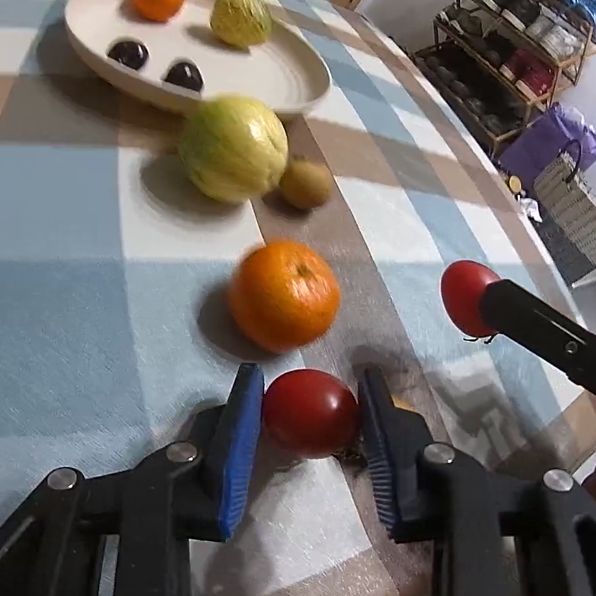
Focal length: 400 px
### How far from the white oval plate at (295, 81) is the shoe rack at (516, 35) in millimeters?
1675 mm

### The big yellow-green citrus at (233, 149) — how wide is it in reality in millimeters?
48 mm

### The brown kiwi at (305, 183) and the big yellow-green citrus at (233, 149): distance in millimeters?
51 mm

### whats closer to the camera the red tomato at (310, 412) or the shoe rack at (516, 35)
The red tomato

